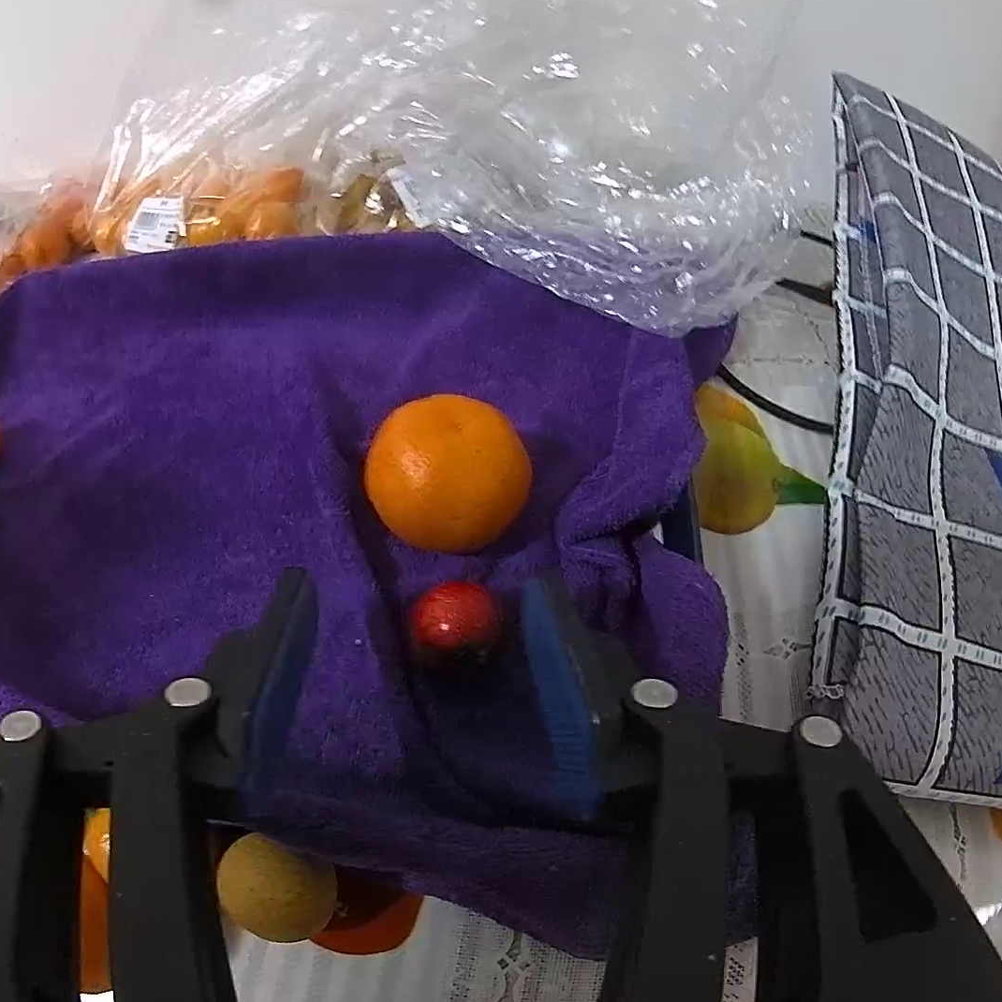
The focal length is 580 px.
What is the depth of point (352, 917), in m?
0.10
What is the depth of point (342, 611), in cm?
14.8
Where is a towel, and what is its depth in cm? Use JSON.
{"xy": [187, 409], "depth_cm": 21.8}
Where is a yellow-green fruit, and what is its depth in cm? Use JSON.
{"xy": [276, 895], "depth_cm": 8.6}
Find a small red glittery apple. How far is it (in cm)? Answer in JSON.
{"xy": [453, 625], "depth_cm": 12.6}
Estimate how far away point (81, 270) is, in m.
0.26
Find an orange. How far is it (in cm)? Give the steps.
Location: (448, 472)
Edges: (389, 415), (505, 530)
Size in pixels = sqrt((505 - 389)**2 + (530 - 415)**2) = 163 px
Physical size ~ 4.2 cm
Distance from the camera = focal length * physical size / size in pixels = 580 * 4.2 / 163 = 14.9 cm
